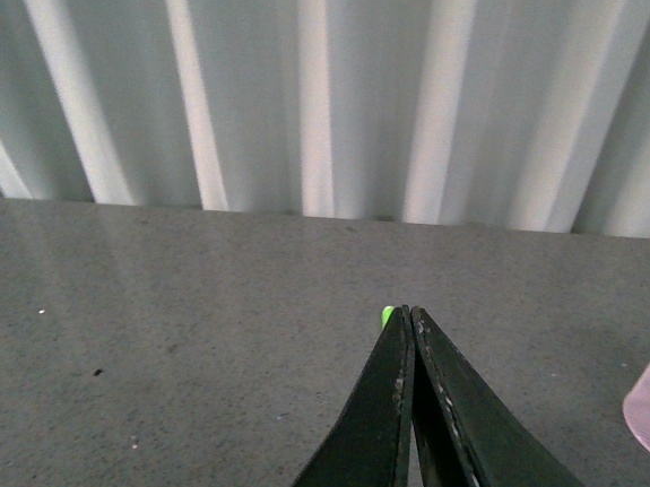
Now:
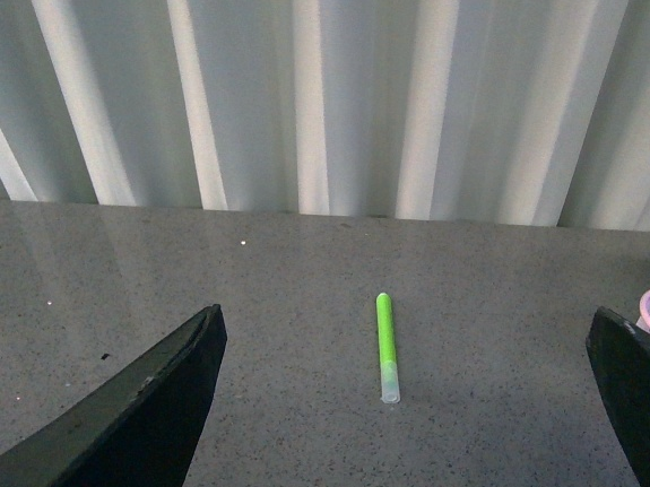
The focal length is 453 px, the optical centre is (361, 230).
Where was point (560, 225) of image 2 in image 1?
[573, 231]
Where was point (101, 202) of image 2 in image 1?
[97, 201]
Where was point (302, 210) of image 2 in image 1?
[305, 212]
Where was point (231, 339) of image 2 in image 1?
[229, 355]
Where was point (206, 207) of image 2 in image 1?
[206, 207]
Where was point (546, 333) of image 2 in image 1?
[560, 352]
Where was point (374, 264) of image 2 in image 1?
[380, 273]
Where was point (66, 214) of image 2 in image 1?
[61, 213]
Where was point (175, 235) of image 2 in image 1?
[174, 238]
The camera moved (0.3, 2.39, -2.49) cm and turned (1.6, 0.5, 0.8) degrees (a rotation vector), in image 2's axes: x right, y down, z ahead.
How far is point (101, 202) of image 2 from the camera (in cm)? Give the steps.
Match in image 1: (97, 201)
Lens distortion: small
Without the rotation = (97, 201) rotated by (-1.6, -0.5, -0.8) degrees = (92, 217)
Shift in y = 217 - 202 = 15 px
Pixels from centre = 217 - 230 = -13 px
Depth = (focal length * move down - pixels from centre * move ahead) / shift = (453 * 2.39 - (-13) * (-2.49)) / 15 = (1082.67 - 32.37) / 15 = 1050.3 / 15 = 70.0 cm
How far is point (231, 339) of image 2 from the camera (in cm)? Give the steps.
Match in image 1: (229, 355)
Lens distortion: small
Without the rotation = (229, 355) rotated by (-1.6, -0.5, -0.8) degrees = (225, 371)
Shift in y = 371 - 339 = 32 px
Pixels from centre = 371 - 230 = 141 px
Depth = (focal length * move down - pixels from centre * move ahead) / shift = (453 * 2.39 - 141 * (-2.49)) / 32 = (1082.67 - (-351.09)) / 32 = 1433.76 / 32 = 44.8 cm
